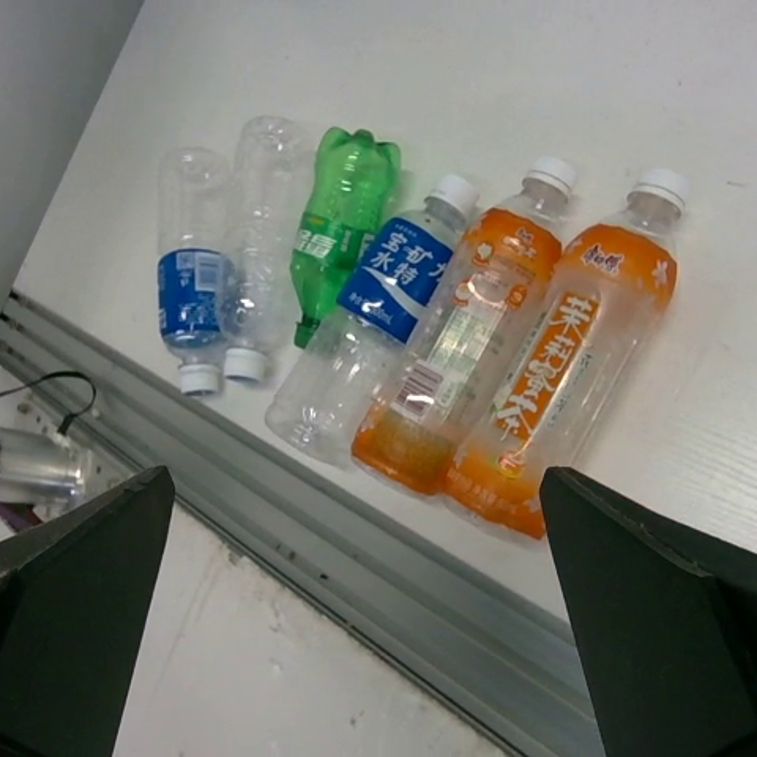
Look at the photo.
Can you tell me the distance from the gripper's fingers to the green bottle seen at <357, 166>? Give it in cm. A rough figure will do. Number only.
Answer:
33
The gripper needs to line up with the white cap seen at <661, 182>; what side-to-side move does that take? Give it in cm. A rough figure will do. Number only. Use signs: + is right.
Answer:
17
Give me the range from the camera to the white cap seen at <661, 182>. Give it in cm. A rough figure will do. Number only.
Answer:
33
